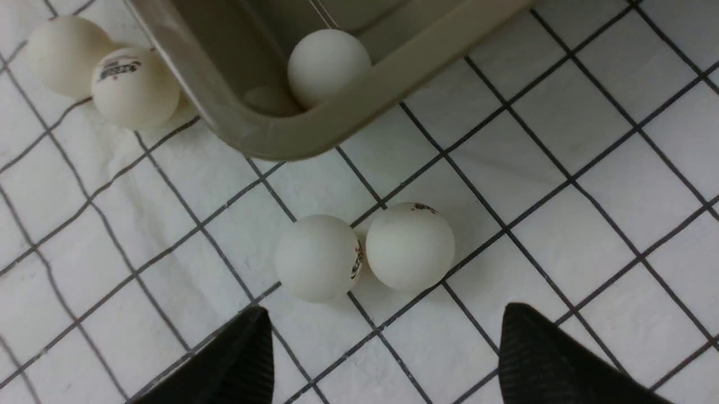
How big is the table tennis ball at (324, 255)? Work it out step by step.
Actual size ~ 3.9 cm
Opposite edges: (276, 273), (359, 243)
Size in pixels = sqrt((359 - 276)**2 + (273 - 243)**2) = 88 px
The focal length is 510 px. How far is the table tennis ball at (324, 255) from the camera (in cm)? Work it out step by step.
Distance from the camera = focal length * actual size / size in pixels = 510 * 3.9 / 88 = 22.6 cm
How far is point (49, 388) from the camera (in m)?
0.261
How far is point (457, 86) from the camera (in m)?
0.262
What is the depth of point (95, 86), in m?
0.244
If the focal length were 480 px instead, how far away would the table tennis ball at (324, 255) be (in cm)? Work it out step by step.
Distance from the camera = focal length * actual size / size in pixels = 480 * 3.9 / 88 = 21.3 cm
